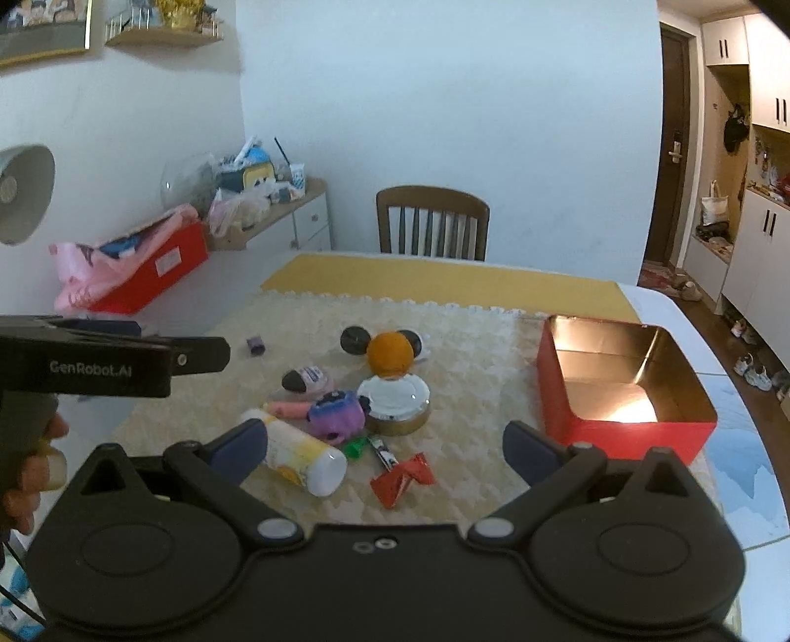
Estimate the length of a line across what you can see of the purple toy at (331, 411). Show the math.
True size: about 4.7 cm
Opposite edges: (325, 395), (344, 441)
Size in pixels = sqrt((344 - 325)^2 + (441 - 395)^2) = 50 px
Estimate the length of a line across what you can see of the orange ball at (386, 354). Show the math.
True size: about 5.2 cm
Opposite edges: (367, 357), (413, 352)
Size in pixels = sqrt((413 - 367)^2 + (357 - 352)^2) = 46 px
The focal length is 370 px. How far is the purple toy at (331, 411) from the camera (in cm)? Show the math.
Depth = focal length * true size / size in pixels = 370 * 4.7 / 50 = 34.8 cm
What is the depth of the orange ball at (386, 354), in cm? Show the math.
Depth = focal length * true size / size in pixels = 370 * 5.2 / 46 = 41.8 cm
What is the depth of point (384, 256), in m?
0.740
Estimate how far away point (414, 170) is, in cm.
123.7
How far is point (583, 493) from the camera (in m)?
0.069
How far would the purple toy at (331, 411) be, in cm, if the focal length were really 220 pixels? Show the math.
Depth = focal length * true size / size in pixels = 220 * 4.7 / 50 = 20.7 cm
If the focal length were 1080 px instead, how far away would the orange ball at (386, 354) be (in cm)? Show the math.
Depth = focal length * true size / size in pixels = 1080 * 5.2 / 46 = 122.1 cm
